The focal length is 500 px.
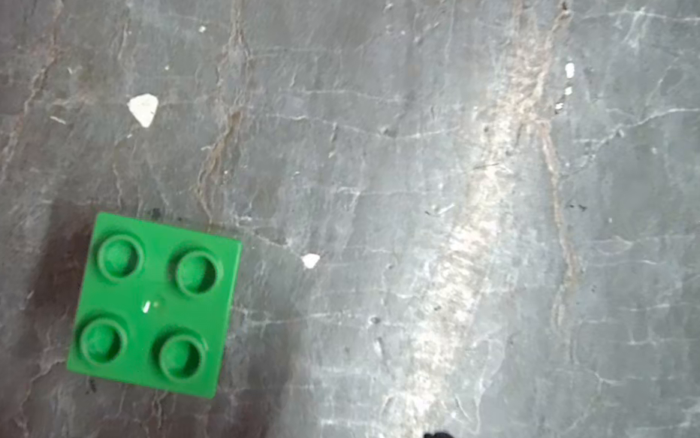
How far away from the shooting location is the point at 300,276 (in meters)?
0.148

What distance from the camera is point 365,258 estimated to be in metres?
0.152

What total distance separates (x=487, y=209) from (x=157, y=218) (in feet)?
0.318

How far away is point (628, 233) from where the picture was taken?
0.560ft

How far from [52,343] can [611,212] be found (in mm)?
167

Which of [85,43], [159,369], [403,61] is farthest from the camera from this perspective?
[403,61]

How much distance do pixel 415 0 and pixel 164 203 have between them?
0.308 ft

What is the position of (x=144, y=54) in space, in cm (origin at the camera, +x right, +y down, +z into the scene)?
(-6.0, -4.5, 13.6)

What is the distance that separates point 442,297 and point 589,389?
51 mm

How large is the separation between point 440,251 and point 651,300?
0.066m

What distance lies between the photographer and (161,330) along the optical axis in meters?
0.102

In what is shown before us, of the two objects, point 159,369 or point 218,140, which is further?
point 218,140

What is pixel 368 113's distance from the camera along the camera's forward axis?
0.498 ft

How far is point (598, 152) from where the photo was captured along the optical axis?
168 millimetres

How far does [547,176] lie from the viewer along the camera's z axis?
165 mm

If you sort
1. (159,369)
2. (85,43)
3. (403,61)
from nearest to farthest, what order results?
(159,369), (85,43), (403,61)

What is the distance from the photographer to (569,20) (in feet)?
0.544

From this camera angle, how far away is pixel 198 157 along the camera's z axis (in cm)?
14.0

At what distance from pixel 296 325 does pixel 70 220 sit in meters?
0.070

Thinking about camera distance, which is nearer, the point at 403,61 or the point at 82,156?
the point at 82,156

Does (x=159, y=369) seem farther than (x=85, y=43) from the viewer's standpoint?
No

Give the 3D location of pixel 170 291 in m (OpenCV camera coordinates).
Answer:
(-0.038, 0.014, 0.103)

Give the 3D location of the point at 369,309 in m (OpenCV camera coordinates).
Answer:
(0.004, 0.024, 0.153)
